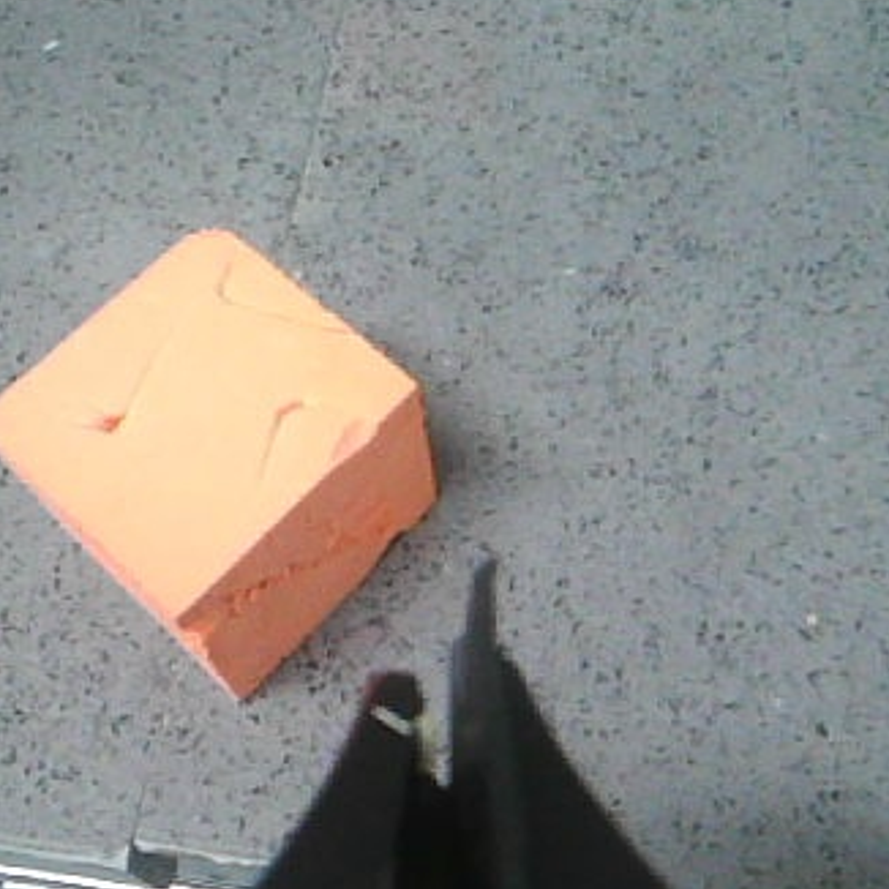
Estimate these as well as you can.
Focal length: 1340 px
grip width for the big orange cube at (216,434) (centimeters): 7.9
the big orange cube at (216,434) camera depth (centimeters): 25.1
